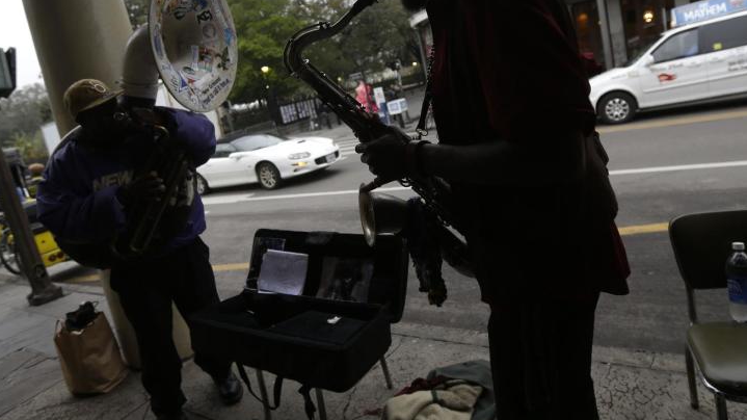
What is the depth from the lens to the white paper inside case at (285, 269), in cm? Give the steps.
Edges: (259, 269), (306, 275)
Real span parallel to the image plane ≈ 26.9 cm
Span in pixels = √((306 − 259)² + (275 − 269)²) = 47 px
Focal length ≈ 490 px
Depth = focal length × real span / span in pixels = 490 × 26.9 / 47 = 280.4 cm
